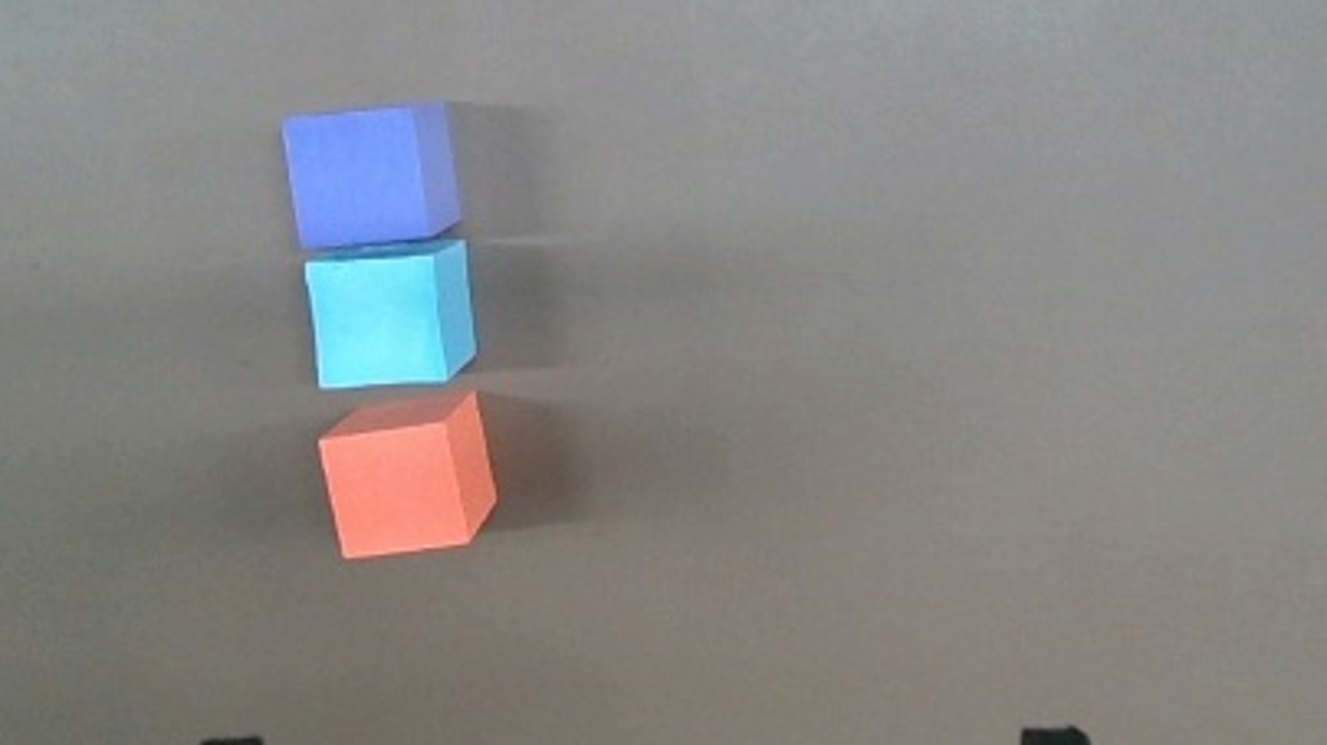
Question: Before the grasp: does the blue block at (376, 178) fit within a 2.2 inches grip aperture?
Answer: Nope

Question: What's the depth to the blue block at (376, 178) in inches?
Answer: 22.6

